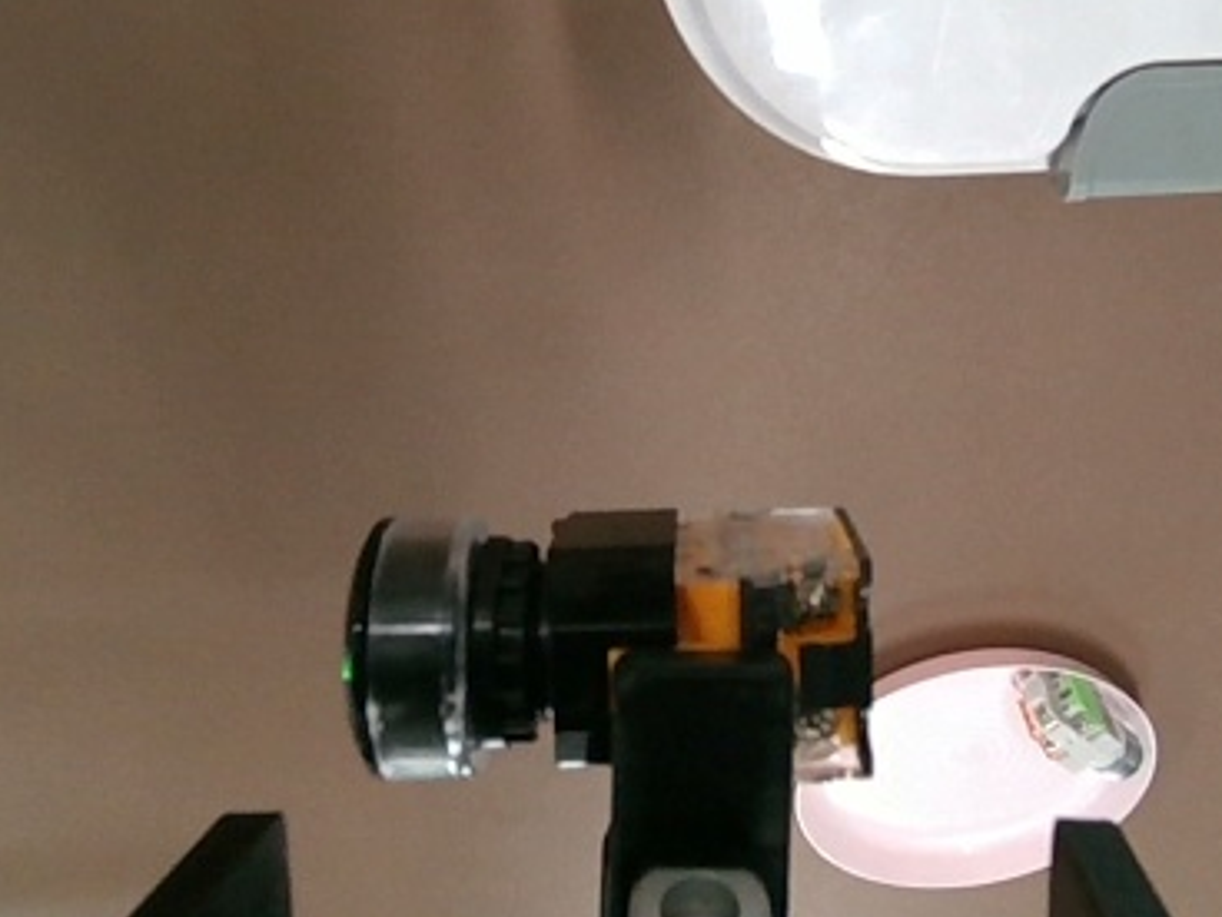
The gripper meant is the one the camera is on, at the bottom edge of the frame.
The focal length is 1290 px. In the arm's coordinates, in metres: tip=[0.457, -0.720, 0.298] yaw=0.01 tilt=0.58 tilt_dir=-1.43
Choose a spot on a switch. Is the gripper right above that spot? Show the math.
Switch: at (748, 606)
Where the gripper would land: (630, 19)
Error right in the picture: about 0.015 m
Error up in the picture: about -0.011 m
Picture right, in the arm's axes = (cos(yaw), sin(yaw)) = (cos(0.01), sin(0.01)) = (1.000, 0.010)
Picture up, in the arm's axes = (-sin(yaw), cos(yaw)) = (-0.010, 1.000)
Move = error right * picture right + error up * picture up = 0.015 * (1.000, 0.010) + (-0.011) * (-0.010, 1.000) = (0.015, -0.011) m
Target = tip + move = (0.457, -0.720) + (0.015, -0.011) = (0.472, -0.731) m
Distance to move = sqrt(0.015^2 + (-0.011)^2) = 0.019 m
Lined up (within 0.02 m)? 0.019 < 0.02, so yes
